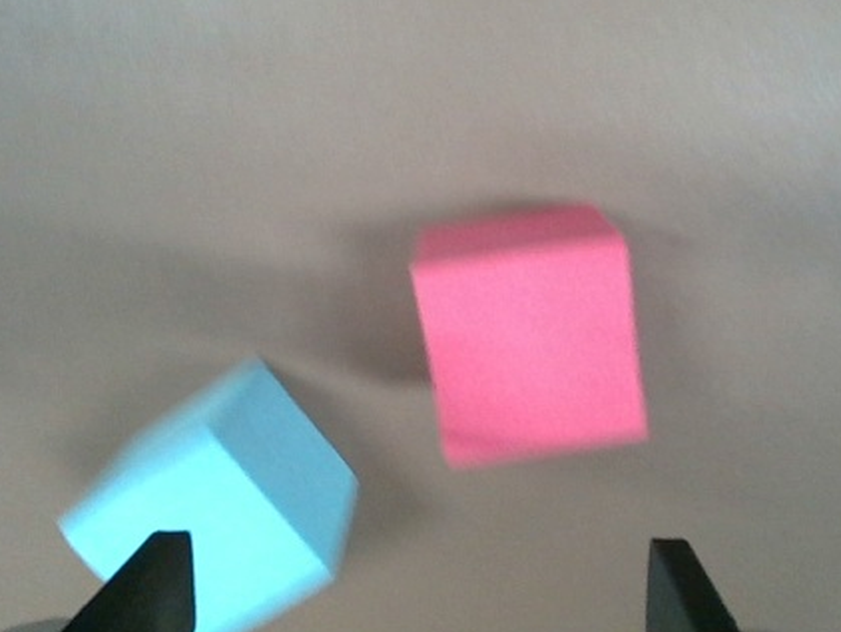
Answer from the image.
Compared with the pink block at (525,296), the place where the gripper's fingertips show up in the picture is lower.
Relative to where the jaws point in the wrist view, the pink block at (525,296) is 5.4 centimetres up.
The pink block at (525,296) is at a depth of 21.7 centimetres.
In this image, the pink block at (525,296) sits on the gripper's right.
